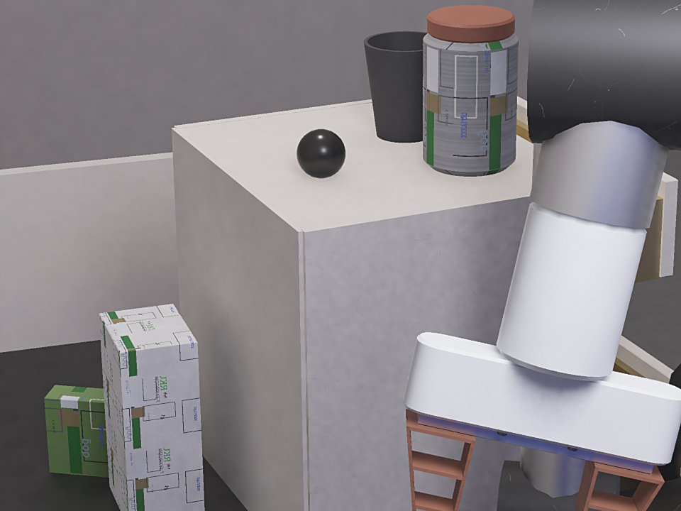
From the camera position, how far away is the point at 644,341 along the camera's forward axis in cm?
351.3

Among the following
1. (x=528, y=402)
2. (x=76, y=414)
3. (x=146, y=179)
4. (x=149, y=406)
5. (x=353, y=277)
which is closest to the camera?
(x=528, y=402)

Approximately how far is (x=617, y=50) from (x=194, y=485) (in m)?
0.85

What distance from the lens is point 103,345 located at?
1.60 meters

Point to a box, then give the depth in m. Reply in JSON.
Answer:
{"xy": [152, 409], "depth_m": 1.558}

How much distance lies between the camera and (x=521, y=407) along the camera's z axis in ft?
2.90

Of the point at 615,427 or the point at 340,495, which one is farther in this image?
the point at 340,495

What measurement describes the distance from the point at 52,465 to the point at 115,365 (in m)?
0.18

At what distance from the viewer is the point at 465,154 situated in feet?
4.96

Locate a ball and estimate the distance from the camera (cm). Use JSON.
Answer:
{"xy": [320, 153], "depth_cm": 150.0}

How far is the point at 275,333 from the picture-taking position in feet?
4.89

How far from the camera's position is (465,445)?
0.91 meters

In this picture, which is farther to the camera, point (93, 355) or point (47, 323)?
point (47, 323)

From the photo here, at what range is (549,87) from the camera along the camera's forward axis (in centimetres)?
84.1

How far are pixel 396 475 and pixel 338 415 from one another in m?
0.08

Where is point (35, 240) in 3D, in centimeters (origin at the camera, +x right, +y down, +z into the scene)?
(-34.5, -1.6, 213.6)

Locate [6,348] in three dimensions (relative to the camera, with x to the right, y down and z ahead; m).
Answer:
(-0.384, 0.106, 2.169)

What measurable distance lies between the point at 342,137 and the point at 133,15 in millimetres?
2552

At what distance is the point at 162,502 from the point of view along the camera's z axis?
159.1 centimetres
